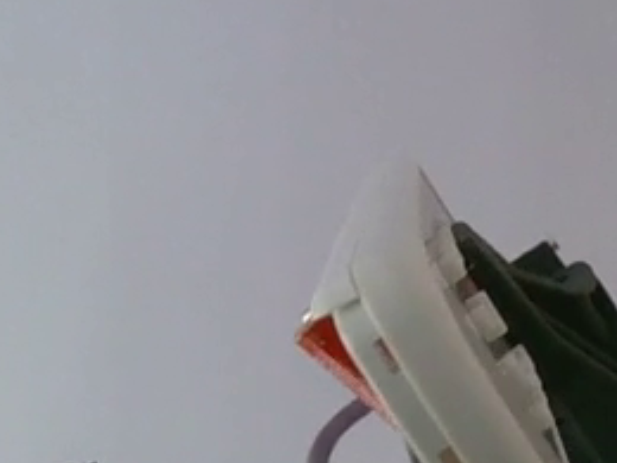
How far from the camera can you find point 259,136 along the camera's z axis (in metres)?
0.786

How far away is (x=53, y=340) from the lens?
771 mm

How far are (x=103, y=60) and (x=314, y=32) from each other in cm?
16.1

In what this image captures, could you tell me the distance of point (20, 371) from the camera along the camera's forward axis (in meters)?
0.769

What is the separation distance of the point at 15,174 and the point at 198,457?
0.833 feet

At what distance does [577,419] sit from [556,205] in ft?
1.839

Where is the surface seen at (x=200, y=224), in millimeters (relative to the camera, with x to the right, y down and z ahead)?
(-77, -4, 776)

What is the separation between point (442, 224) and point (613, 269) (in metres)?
0.575

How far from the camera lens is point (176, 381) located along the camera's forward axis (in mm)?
752

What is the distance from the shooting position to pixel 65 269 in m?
0.782

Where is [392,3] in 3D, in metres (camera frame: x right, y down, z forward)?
(0.066, -0.170, 0.796)

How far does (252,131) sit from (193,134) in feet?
0.146

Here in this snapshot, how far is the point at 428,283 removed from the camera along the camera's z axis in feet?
0.417

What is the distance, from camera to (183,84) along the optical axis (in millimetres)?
803

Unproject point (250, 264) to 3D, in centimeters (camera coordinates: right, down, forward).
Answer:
(-4.0, 2.6, 76.4)

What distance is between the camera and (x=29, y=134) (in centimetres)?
81.0

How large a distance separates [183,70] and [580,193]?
31.1 cm

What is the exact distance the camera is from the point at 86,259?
0.782m
